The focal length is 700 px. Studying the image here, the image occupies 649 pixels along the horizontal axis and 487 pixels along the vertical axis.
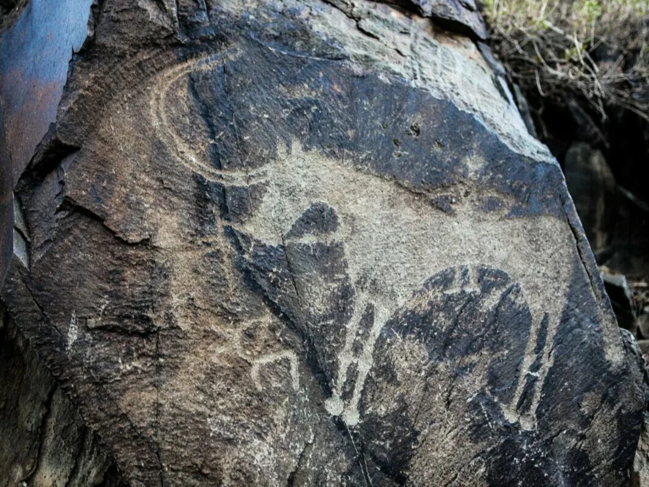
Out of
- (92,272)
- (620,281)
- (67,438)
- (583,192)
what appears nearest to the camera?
(92,272)

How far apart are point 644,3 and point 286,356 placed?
307cm

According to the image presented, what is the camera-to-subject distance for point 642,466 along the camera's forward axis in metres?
2.39

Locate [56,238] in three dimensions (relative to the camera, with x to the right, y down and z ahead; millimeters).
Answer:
(-768, -15, 2024)

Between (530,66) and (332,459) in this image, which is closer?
(332,459)

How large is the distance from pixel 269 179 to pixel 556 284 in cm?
100

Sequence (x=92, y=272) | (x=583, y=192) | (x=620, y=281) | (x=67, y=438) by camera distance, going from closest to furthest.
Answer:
1. (x=92, y=272)
2. (x=67, y=438)
3. (x=620, y=281)
4. (x=583, y=192)

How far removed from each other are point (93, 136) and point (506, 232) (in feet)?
4.36

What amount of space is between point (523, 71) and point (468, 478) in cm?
256

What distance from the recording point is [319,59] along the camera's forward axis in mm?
2282

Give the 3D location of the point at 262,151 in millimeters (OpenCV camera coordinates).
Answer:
(-192, -285, 2182)

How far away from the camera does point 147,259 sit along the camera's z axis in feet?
6.82

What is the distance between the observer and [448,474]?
2.14 m

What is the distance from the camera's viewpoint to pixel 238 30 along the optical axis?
224cm

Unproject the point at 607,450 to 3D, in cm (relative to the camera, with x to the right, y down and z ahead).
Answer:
(93, 67, 229)

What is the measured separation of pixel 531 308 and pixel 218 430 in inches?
41.7

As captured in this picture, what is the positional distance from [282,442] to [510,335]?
2.62 ft

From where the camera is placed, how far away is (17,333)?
256 centimetres

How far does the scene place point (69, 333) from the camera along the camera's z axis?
79.7 inches

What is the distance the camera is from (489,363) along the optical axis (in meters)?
2.22

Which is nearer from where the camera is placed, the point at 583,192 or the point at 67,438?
the point at 67,438

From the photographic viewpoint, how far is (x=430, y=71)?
2.49 m

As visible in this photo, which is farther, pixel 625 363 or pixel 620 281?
pixel 620 281
